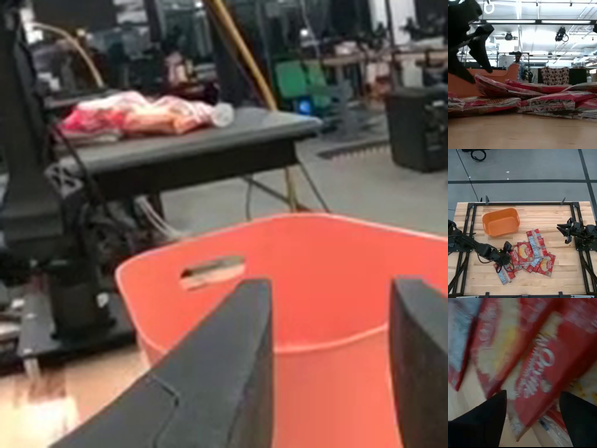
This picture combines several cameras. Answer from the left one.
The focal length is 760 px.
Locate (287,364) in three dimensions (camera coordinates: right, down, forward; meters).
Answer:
(0.034, 0.073, 0.399)

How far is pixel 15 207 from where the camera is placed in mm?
716

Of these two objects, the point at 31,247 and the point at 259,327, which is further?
the point at 31,247

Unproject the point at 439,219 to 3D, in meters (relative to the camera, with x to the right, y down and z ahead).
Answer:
(1.077, -0.025, 3.717)

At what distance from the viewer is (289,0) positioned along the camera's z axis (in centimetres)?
544.2

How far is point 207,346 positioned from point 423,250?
0.479 meters

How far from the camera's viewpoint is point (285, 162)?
112.7cm

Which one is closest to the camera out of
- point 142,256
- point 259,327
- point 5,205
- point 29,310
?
point 259,327

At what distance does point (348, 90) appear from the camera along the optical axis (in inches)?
219.63

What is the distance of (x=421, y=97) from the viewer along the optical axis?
464.3cm

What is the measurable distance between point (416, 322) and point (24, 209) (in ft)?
2.167

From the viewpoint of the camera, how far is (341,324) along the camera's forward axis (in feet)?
2.119

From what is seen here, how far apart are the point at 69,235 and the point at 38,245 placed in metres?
0.029

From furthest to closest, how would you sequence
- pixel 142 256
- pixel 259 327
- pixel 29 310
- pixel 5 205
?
pixel 29 310 > pixel 5 205 > pixel 142 256 > pixel 259 327

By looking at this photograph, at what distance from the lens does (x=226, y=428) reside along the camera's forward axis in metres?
0.066

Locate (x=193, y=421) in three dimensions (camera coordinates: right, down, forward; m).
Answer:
(-0.003, 0.017, 0.066)

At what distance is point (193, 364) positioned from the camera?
0.078m

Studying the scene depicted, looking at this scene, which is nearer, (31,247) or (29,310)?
(31,247)

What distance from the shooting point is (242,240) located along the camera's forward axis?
0.653 m

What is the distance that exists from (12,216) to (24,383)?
0.155 m

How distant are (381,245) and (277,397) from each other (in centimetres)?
21.0

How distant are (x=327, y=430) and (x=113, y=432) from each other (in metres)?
0.366
